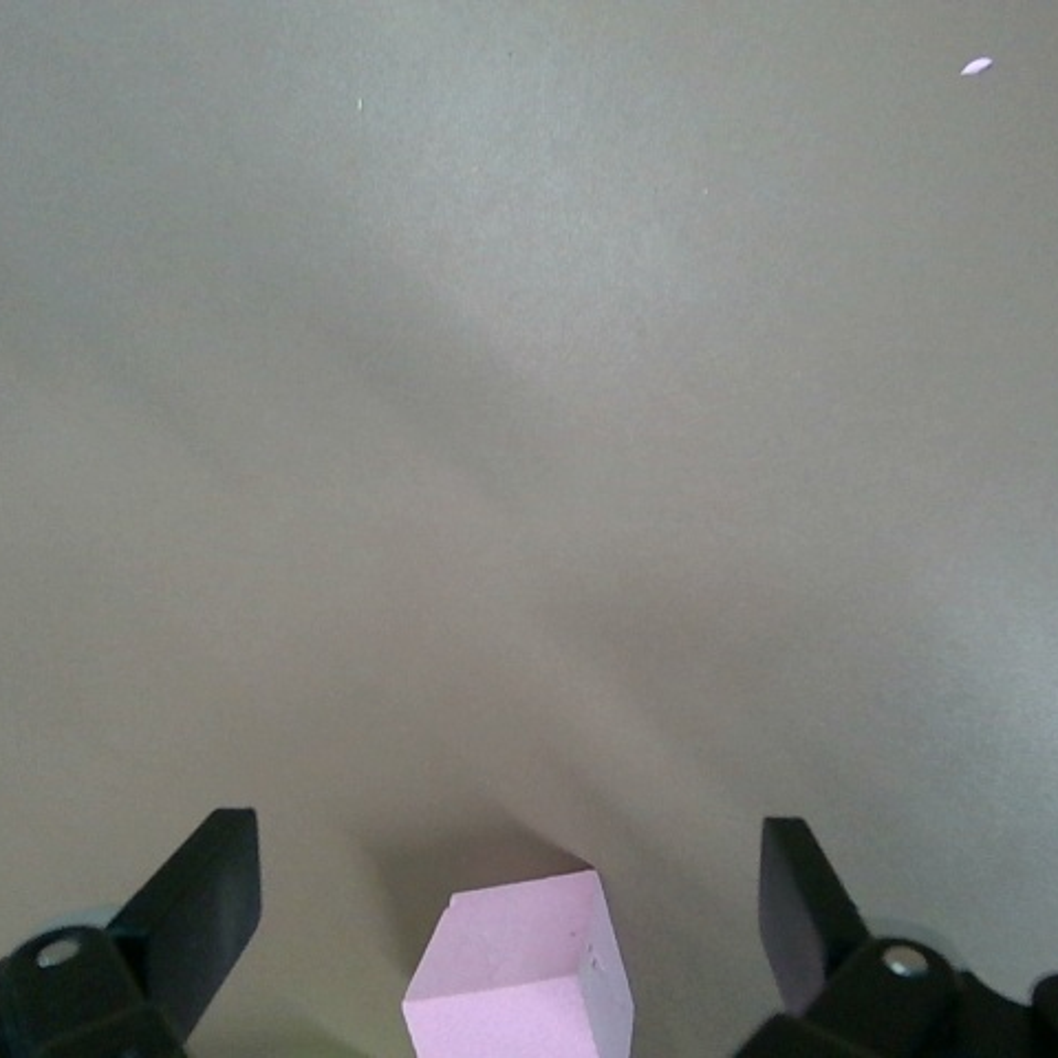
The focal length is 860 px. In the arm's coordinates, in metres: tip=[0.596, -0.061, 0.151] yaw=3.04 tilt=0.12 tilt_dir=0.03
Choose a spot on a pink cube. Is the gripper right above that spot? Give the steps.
Pink cube: at (512, 970)
Going straight down, the gripper lands at: (589, 660)
Gap right in the picture ~ -0.022 m
Gap up in the picture ~ -0.092 m
Picture right, in the arm's axes = (cos(yaw), sin(yaw)) = (cos(3.04), sin(3.04)) = (-0.995, 0.101)
Picture up, in the arm's axes = (-sin(yaw), cos(yaw)) = (-0.101, -0.995)
Move = gap right * picture right + gap up * picture up = -0.022 * (-0.995, 0.101) + (-0.092) * (-0.101, -0.995) = (0.031, 0.089) m
Target = tip + move = (0.596, -0.061) + (0.031, 0.089) = (0.627, 0.028) m
Distance to move = sqrt(0.031**2 + 0.089**2) = 0.094 m
Lined up (within 0.02 m)? 0.094 >= 0.02, so no
